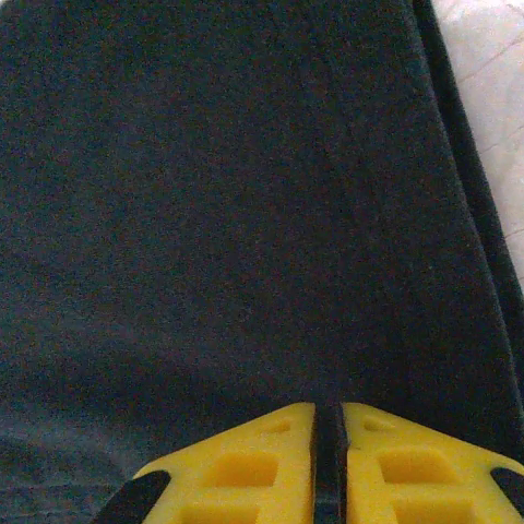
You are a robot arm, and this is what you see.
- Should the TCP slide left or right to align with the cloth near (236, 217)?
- Left
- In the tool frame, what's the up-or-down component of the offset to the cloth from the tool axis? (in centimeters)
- Up 3.8cm
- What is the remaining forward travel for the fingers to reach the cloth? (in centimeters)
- Approx. 2.5cm
